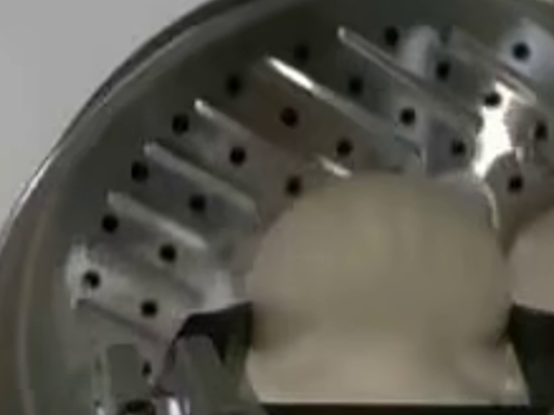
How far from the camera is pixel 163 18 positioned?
1.447ft

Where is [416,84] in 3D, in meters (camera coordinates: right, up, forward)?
(0.055, 0.048, 0.319)

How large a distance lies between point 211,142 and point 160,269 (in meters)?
0.052

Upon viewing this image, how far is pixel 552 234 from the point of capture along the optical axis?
13.03 inches

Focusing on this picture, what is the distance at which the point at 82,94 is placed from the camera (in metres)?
0.447

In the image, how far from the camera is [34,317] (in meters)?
0.307

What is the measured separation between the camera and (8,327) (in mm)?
282

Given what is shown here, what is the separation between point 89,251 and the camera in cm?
31.9

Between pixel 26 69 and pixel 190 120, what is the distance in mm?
166

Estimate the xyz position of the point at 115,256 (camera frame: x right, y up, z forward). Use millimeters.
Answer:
(-60, -18, 321)

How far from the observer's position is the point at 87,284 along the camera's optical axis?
1.056 ft

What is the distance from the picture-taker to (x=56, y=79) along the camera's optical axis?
1.452 ft

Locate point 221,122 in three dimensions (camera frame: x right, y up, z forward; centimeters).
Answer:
(-2.0, 3.2, 31.3)

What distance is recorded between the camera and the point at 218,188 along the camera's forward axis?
319 mm
